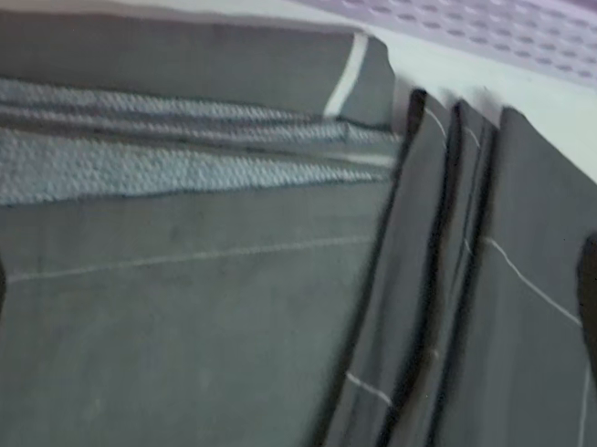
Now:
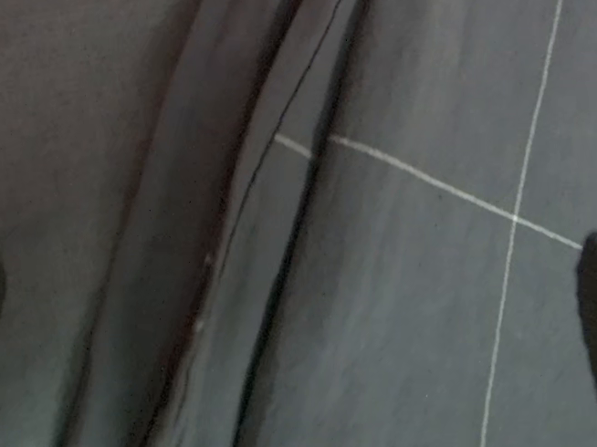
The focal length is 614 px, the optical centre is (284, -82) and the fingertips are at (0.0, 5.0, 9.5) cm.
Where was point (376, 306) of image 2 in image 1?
out of view
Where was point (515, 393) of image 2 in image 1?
out of view
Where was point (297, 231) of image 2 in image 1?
out of view
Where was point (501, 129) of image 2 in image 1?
out of view
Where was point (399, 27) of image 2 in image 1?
out of view
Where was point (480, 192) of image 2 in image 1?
out of view
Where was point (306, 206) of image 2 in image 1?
out of view
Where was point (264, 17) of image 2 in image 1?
[369, 442]
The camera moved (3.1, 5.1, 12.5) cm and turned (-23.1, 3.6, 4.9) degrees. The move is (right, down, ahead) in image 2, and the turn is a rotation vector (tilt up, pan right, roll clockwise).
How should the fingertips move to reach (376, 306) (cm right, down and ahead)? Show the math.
Same point in image 1: out of view, so can't triangulate
Depth by eye ≈ 15.0 cm
Right of the camera ≈ 2.3 cm
Down from the camera ≈ 8.9 cm
From the fingertips = (right, down, depth) - fingertips = (2.3, 8.9, 15.0) - (0.0, 5.0, 9.5) = (2.3, 3.9, 5.5) cm
Between the fingers? no
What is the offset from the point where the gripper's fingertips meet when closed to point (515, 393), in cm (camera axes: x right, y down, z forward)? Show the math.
Same point in image 1: out of view, so can't triangulate
Depth by eye ≈ 16.6 cm
Right of the camera ≈ 6.3 cm
Down from the camera ≈ 12.1 cm
From the fingertips = (right, down, depth) - fingertips = (6.3, 12.1, 16.6) - (0.0, 5.0, 9.5) = (6.3, 7.1, 7.1) cm
Between the fingers? no
